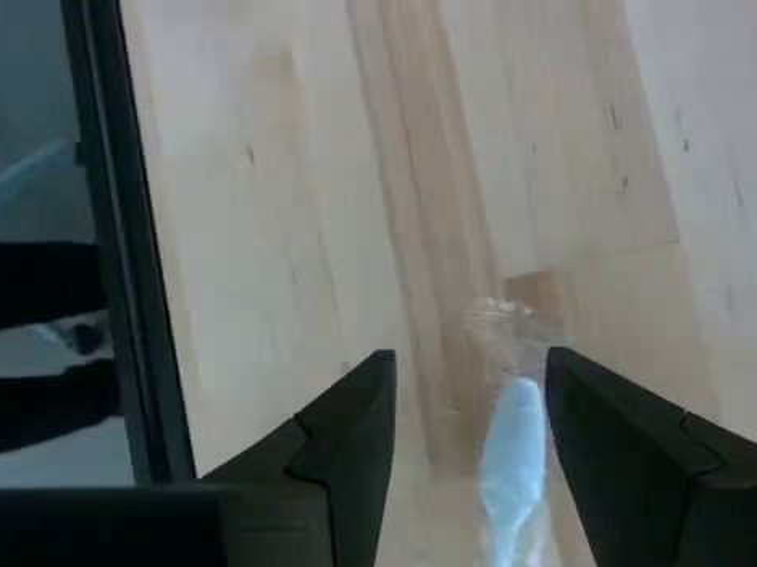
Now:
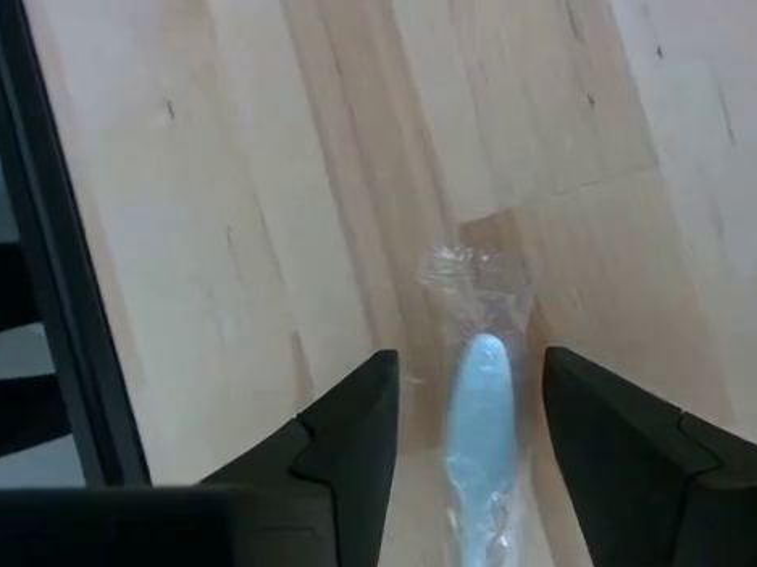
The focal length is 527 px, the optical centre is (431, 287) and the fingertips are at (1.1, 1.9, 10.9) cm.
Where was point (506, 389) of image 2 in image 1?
[539, 427]
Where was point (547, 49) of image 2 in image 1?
[590, 135]
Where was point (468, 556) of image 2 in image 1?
out of view
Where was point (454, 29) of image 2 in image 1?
[511, 113]
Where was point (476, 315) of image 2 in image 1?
[515, 360]
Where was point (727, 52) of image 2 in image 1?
[745, 150]
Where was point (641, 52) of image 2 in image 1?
[671, 144]
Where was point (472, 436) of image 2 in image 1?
[504, 465]
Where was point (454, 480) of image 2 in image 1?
[487, 505]
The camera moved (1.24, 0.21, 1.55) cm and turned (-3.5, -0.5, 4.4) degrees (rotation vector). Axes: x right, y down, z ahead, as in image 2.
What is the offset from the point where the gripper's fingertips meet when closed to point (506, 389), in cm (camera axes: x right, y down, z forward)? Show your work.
In image 1: (539, 427)
Lens distortion: small
Corrected for the turn = (539, 427) rotated by (3.5, 0.5, -4.4) degrees = (551, 385)
Disparity in x = 551 - 506 = 45 px
Pixels from centre = 551 - 431 = 120 px
Depth = (focal length * move right - pixels from centre * move ahead) / disparity = (527 * 1.24 - 120 * 1.55) / 45 = (653.48 - 186) / 45 = 467.48 / 45 = 10.4 cm
Right of the camera = (x - centre x) * depth / focal length = (506 - 431) * 10.4 / 527 = 1.5 cm
Down from the camera = (y - centre y) * depth / focal length = (389 - 287) * 10.4 / 527 = 2.0 cm
From the fingertips = (right, down, depth) - fingertips = (1.5, 2.0, 10.4) - (1.1, 1.9, 10.9) = (0.4, 0.1, -0.5) cm
If I closed now, would that point be between the fingertips? yes
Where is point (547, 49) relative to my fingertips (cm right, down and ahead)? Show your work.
In image 1: (590, 135)
Lens distortion: small
Corrected for the turn = (590, 135) rotated by (3.5, 0.5, -4.4) degrees = (585, 87)
Disparity in x = 585 - 547 = 38 px
Pixels from centre = 585 - 431 = 154 px
Depth = (focal length * move right - pixels from centre * move ahead) / disparity = (527 * 1.24 - 154 * 1.55) / 38 = (653.48 - 238.7) / 38 = 414.78 / 38 = 10.9 cm
Right of the camera = (x - centre x) * depth / focal length = (547 - 431) * 10.9 / 527 = 2.4 cm
Down from the camera = (y - centre y) * depth / focal length = (49 - 287) * 10.9 / 527 = -4.9 cm
From the fingertips = (right, down, depth) - fingertips = (2.4, -4.9, 10.9) - (1.1, 1.9, 10.9) = (1.3, -6.8, 0.0) cm
If I closed now, would that point be between the fingertips? no
